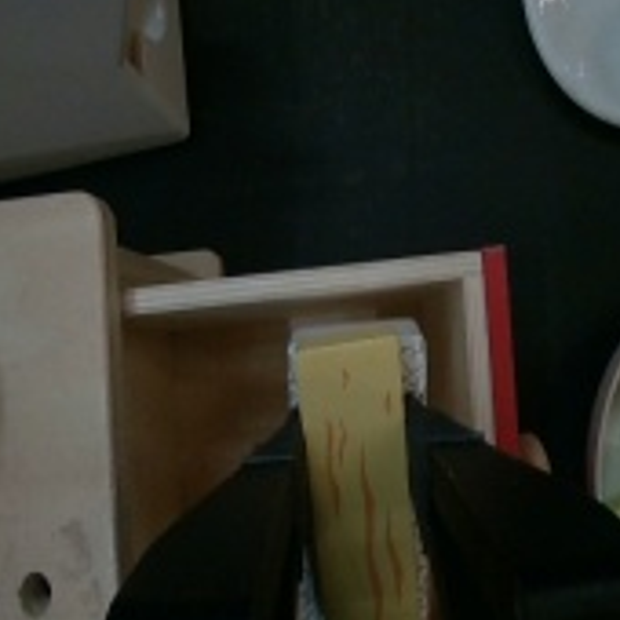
<question>What's the camera's distance to pixel x=297, y=9 in cm?</question>
<answer>29.7 cm</answer>
<question>distance from pixel x=209, y=144 to pixel x=548, y=217 in cm?</question>
<answer>17.1 cm</answer>
<question>If I'm looking through this camera, how far away is pixel x=315, y=89 in cm?</question>
<answer>29.2 cm</answer>
<question>How much is the distance from pixel x=297, y=9 to pixel x=570, y=330 in cm?</question>
<answer>18.3 cm</answer>
<question>Is distance camera to pixel x=406, y=140 smaller than 13 cm?</question>
<answer>No</answer>
<question>Quick one: depth of pixel x=570, y=330 in cm?</question>
<answer>27.3 cm</answer>
<question>Please report the distance between the lens and pixel x=435, y=52. (Unit: cm)</question>
<answer>28.6 cm</answer>
<question>How far away does pixel x=548, y=217 sit from the point where this was shot in cm?</question>
<answer>27.3 cm</answer>
